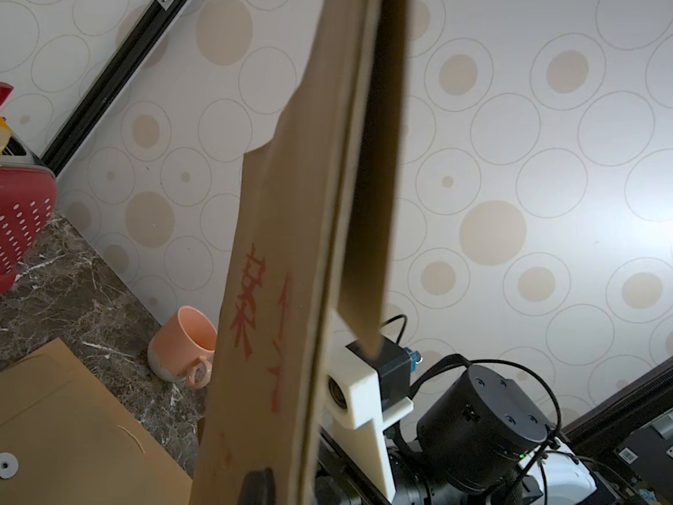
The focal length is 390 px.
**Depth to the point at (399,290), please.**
746 millimeters.

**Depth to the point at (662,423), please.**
750 millimeters.

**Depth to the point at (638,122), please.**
700 millimeters.

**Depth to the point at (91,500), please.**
377 millimeters.

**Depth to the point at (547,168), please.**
712 millimeters.

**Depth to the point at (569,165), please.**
710 millimeters.

